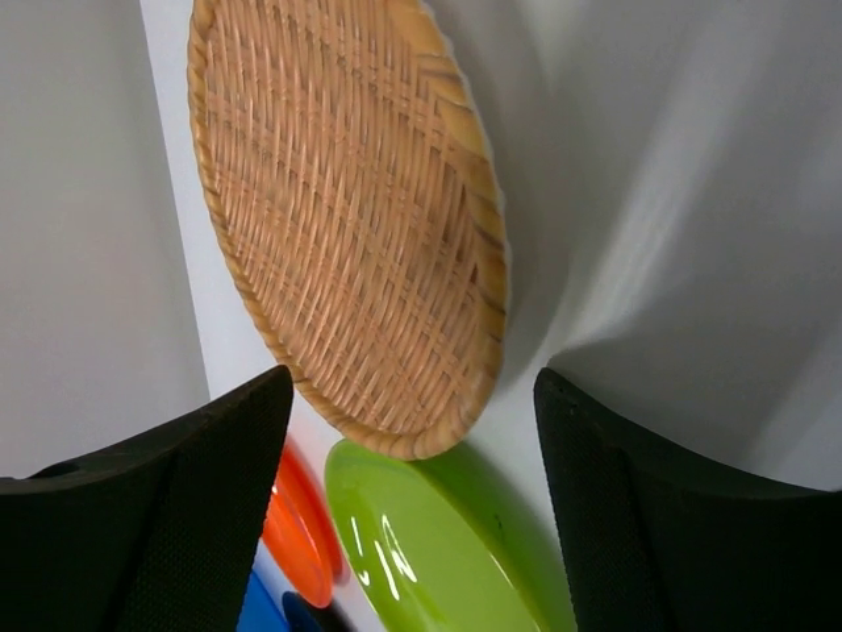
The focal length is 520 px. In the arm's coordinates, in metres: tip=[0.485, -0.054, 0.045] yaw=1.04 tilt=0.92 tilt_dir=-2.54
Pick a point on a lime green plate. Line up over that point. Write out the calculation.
Lime green plate: pixel (445, 552)
Going straight down, the gripper lands at: (442, 363)
Offset right in the image ≈ -0.007 m
Offset up in the image ≈ -0.105 m
Image right, in the arm's axes = (cos(yaw), sin(yaw)) = (cos(1.04), sin(1.04)) = (0.506, 0.862)
Image up, in the arm's axes = (-sin(yaw), cos(yaw)) = (-0.862, 0.506)
Move = offset right * image right + offset up * image up = -0.007 * (0.506, 0.862) + (-0.105) * (-0.862, 0.506) = (0.087, -0.059) m
New position = tip + move = (0.485, -0.054) + (0.087, -0.059) = (0.572, -0.113) m
Distance to move = sqrt(0.087^2 + (-0.059)^2) = 0.105 m
Lined up to begin with (within 0.02 m)? 0.105 >= 0.02, so no
